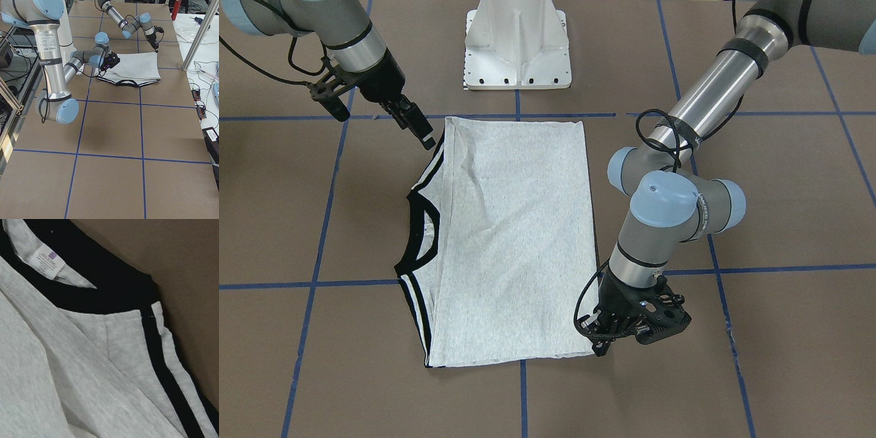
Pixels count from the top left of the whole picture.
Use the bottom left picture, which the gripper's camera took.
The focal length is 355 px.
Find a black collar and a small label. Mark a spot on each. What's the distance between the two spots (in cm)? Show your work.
Black collar: pixel (69, 286), depth ≈ 28.9 cm
Small label: pixel (48, 258), depth ≈ 29.2 cm
Offset across the image ≈ 2.9 cm
Depth offset = 29.2 − 28.9 = 0.3 cm
Total distance = √(offset across the image² + depth offset²) = √(2.9² + 0.3²) = 2.9 cm
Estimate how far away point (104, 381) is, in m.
0.28
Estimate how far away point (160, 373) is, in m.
0.27
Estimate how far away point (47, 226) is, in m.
0.29
